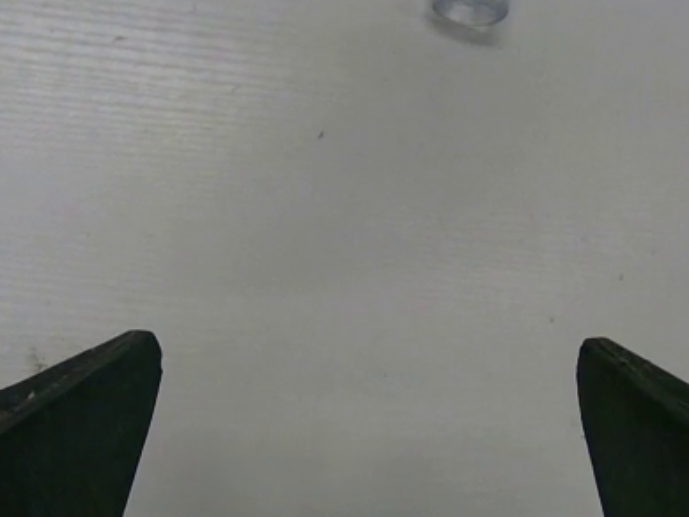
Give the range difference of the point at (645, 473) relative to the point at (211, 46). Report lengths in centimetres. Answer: -16.4 cm
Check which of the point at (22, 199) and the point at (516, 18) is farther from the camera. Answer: The point at (516, 18)
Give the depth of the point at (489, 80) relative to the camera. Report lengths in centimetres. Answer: 29.3 cm
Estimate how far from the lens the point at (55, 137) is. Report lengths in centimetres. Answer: 25.9 cm
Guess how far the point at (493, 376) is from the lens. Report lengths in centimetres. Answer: 29.0 cm
